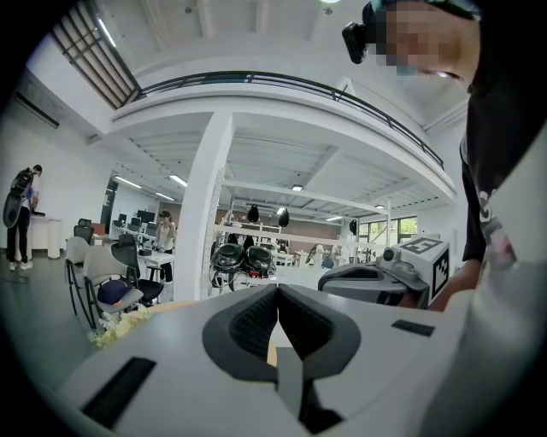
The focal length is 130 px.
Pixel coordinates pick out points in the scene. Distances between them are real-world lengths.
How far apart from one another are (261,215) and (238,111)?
4.27 m

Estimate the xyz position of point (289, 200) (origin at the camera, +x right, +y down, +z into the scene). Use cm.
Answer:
(17.4, -23.1, 152.4)

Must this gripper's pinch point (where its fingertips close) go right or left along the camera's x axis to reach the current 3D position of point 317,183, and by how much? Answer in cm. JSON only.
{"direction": "right", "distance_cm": 109.5}

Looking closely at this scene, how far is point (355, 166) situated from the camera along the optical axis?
218.2 centimetres

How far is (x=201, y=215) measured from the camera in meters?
0.98

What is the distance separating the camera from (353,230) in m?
1.86

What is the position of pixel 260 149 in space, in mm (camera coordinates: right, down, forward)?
(-260, -1249, 2135)

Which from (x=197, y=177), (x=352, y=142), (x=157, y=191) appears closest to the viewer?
(x=197, y=177)

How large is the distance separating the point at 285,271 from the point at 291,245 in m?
4.10

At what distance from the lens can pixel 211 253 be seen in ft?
3.71

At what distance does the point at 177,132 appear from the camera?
65.30 inches

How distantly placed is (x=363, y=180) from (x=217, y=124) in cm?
304.8

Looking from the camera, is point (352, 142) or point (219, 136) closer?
point (219, 136)

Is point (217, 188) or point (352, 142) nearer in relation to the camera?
point (217, 188)

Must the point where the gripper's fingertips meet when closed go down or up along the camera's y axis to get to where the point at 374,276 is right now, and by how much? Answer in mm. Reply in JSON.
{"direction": "down", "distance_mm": 35}

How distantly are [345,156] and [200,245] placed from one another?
2.47 meters

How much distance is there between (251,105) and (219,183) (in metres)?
0.97

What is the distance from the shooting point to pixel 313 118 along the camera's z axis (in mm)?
1206

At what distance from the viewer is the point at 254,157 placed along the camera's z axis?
2.40m

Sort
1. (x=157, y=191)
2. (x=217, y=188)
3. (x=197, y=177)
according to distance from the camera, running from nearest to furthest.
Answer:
(x=197, y=177) < (x=217, y=188) < (x=157, y=191)

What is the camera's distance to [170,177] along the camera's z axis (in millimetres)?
2620

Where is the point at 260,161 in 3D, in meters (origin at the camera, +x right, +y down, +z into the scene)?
(-0.301, -1.197, 2.526)

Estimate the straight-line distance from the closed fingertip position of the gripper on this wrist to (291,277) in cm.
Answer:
126.5

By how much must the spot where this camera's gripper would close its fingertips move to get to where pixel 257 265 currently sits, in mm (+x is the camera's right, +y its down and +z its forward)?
(-168, 376, 1056)

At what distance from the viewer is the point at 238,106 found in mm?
1133

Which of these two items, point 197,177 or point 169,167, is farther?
point 169,167

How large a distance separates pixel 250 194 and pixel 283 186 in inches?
88.47
